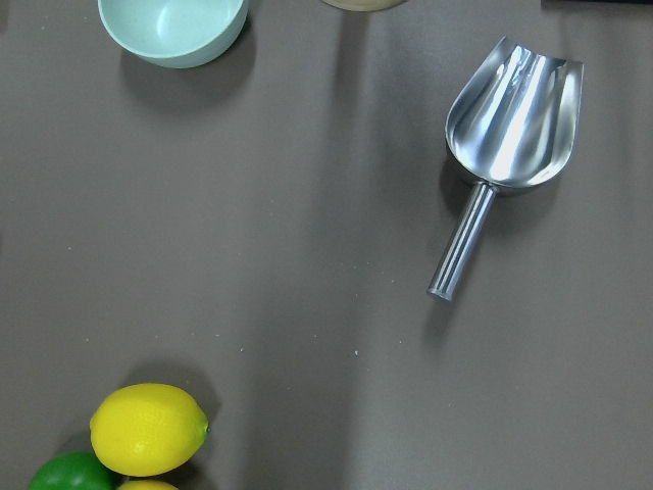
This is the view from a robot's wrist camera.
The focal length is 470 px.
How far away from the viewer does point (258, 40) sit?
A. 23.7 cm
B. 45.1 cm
B

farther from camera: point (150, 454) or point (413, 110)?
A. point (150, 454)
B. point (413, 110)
B

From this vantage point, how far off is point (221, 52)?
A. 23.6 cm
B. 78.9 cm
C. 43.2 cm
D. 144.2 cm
C

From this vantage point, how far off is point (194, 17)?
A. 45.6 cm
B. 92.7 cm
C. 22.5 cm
A

